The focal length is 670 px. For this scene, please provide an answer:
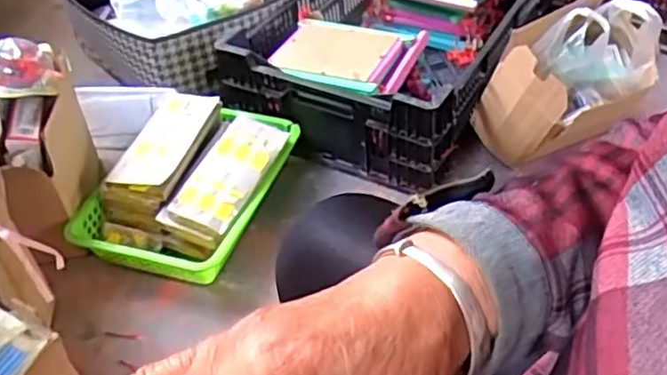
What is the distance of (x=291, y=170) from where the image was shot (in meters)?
1.137

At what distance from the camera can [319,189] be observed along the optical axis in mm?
1147

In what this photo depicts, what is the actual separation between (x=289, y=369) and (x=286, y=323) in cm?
2.1

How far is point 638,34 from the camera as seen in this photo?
96.0cm

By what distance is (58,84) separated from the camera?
3.321 ft

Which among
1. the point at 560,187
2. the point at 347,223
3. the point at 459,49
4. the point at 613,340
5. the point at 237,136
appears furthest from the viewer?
the point at 459,49

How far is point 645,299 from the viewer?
231 mm

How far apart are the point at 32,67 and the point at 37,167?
14.1 centimetres

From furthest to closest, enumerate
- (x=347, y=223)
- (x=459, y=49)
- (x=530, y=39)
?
(x=459, y=49) > (x=530, y=39) > (x=347, y=223)

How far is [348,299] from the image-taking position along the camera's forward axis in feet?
0.829

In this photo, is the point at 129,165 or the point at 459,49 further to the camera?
the point at 459,49

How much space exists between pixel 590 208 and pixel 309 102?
0.815 m

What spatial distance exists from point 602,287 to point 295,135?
0.884 m

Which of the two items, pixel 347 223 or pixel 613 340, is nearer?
pixel 613 340

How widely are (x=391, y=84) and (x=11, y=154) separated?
53.7cm

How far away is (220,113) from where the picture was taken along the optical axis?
1141 millimetres

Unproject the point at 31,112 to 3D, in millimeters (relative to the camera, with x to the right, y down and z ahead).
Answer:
(-413, -106, 964)

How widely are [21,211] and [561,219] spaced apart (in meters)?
0.822

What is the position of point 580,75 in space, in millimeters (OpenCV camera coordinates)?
(371, -167, 968)

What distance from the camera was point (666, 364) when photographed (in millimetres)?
207

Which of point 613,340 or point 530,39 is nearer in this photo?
point 613,340

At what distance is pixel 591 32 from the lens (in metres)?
0.977

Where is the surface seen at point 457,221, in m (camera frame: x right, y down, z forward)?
(0.052, 0.014, 0.277)
